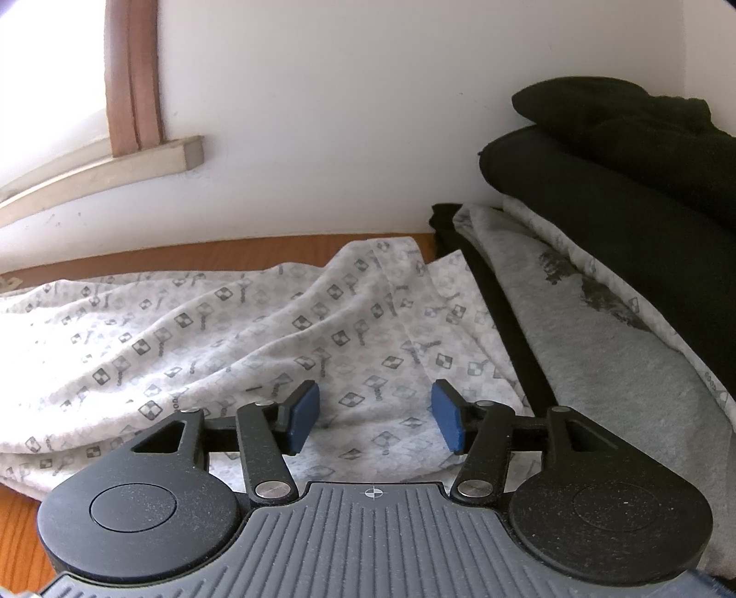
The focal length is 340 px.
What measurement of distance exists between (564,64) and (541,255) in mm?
211

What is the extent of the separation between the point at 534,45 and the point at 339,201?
0.827ft

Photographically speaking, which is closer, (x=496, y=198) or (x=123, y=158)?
(x=123, y=158)

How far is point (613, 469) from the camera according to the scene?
0.054 meters

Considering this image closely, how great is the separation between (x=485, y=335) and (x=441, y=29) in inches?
10.38

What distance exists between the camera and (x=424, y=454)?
138 mm

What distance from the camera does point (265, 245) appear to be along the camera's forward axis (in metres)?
0.326

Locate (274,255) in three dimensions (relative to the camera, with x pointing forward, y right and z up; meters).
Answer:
(0.312, -0.090, 0.050)

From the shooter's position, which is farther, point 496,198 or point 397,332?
point 496,198

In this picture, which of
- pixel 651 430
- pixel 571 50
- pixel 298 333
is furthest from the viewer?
pixel 571 50

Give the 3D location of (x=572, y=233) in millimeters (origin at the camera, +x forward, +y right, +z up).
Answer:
(194, 129, 48)

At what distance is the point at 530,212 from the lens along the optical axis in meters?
0.271

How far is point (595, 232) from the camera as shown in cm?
17.0

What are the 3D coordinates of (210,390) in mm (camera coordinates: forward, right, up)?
(147, -75, -38)

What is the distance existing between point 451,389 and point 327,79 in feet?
0.896

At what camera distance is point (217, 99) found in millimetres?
253

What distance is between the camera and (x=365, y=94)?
0.866 feet

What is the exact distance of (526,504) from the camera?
50 millimetres

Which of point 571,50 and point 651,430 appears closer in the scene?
point 651,430

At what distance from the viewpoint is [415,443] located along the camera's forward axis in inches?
5.66

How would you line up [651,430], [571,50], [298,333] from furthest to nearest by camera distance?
[571,50], [298,333], [651,430]

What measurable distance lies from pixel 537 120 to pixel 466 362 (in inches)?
8.60

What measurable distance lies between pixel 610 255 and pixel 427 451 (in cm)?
14.4
